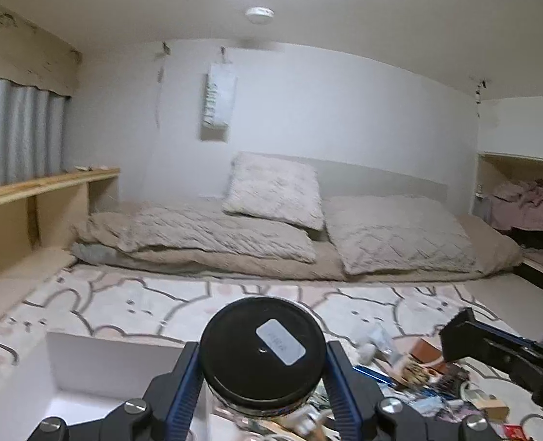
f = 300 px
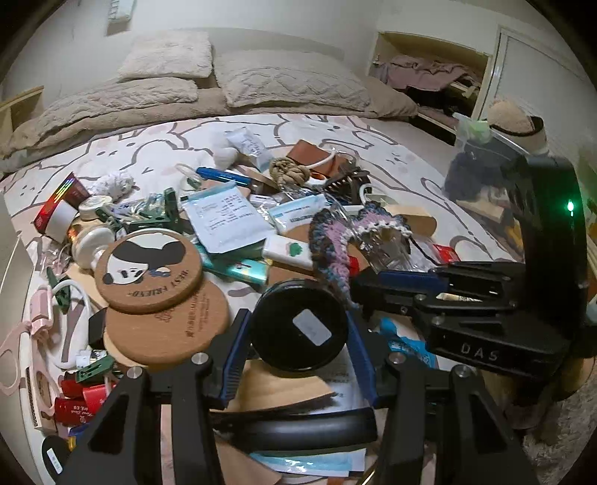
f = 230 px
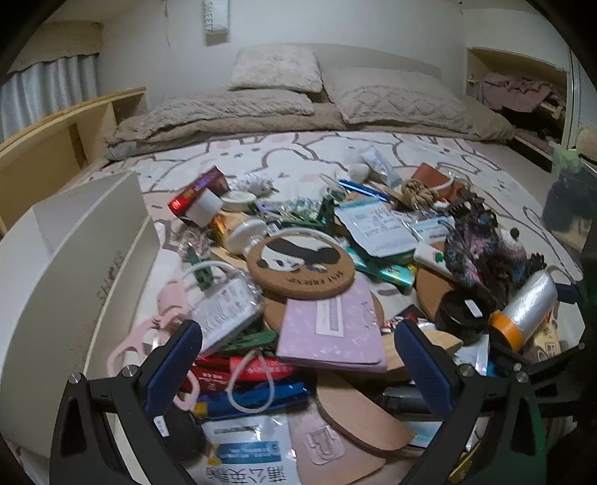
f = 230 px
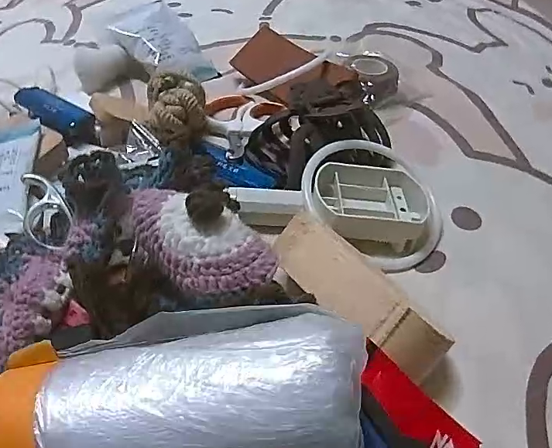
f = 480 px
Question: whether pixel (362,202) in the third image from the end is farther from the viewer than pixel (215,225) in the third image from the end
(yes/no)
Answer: Yes.

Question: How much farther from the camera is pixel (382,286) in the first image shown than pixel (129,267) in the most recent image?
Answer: 0.79 m.

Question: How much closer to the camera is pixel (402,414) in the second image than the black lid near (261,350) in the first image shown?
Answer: 0.05 m.

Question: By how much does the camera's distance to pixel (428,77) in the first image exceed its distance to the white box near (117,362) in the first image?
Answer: ~1.01 m.

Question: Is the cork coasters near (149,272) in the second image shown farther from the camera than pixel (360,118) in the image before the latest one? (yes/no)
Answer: No.

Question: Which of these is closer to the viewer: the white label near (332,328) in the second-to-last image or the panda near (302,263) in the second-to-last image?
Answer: The white label.

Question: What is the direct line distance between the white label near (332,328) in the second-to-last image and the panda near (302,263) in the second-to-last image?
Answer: ~0.07 m.

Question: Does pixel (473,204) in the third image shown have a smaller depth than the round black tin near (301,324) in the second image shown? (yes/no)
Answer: No.

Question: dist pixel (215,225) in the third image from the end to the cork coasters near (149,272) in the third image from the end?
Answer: ~0.08 m.

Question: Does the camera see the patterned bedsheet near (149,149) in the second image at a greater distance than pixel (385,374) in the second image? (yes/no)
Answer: Yes.

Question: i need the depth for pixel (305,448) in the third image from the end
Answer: ~0.09 m.

